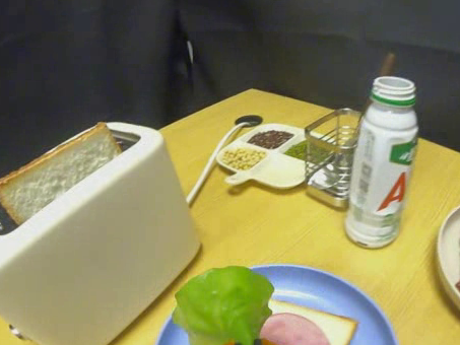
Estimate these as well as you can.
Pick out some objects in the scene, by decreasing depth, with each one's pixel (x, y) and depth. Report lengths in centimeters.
white divided tray: [276, 169], 48.6 cm
metal wire basket: [331, 140], 38.6 cm
white bottle: [387, 141], 26.7 cm

